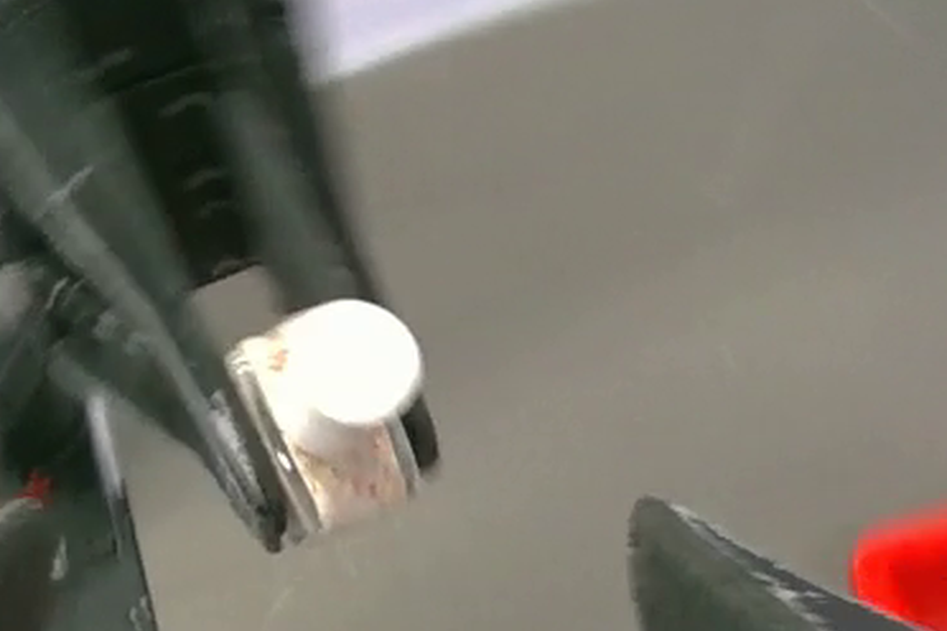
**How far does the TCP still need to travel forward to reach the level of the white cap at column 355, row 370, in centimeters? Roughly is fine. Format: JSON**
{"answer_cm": 2}

